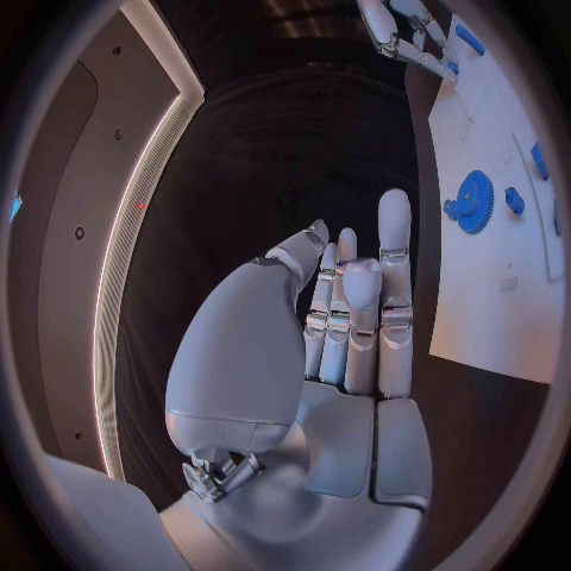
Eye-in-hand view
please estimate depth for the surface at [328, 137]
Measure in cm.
around 61.1 cm
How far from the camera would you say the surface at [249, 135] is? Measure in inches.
around 29.2 in
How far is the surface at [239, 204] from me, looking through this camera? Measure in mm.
around 677 mm
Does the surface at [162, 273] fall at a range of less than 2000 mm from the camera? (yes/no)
yes
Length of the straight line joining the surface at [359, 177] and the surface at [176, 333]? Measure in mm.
around 1001 mm
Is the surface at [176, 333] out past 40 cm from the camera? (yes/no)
yes
